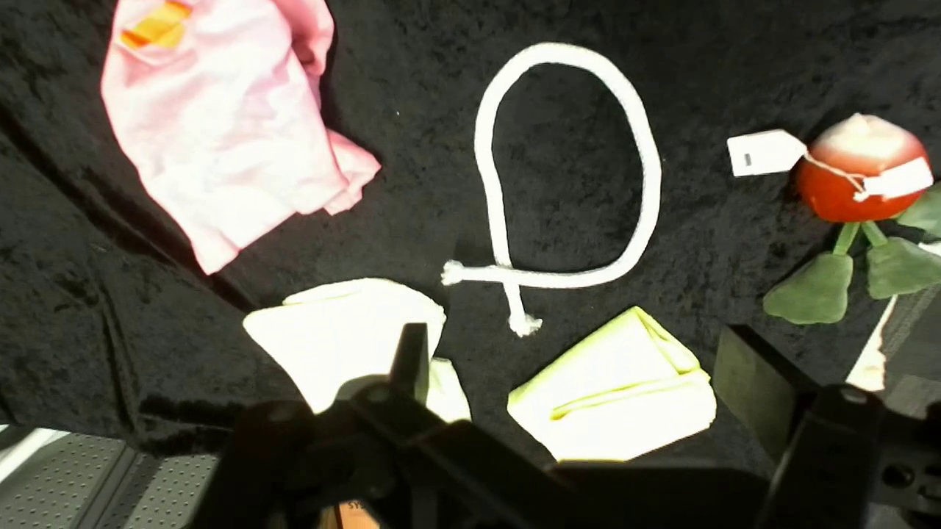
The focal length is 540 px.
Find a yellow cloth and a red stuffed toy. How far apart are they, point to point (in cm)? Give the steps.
Yellow cloth: at (609, 404), depth ≈ 53.1 cm
Red stuffed toy: at (845, 162), depth ≈ 37.3 cm
Gap across the image ≈ 24.1 cm
Depth gap = 53.1 - 37.3 = 15.8 cm
Straight-line distance = √(gap across the image² + depth gap²) = √(24.1² + 15.8²) = 28.8 cm
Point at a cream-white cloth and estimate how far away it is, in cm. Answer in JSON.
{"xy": [345, 330], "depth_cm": 53.6}
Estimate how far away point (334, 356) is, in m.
0.551
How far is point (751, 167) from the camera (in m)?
0.431
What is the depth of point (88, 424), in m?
0.628
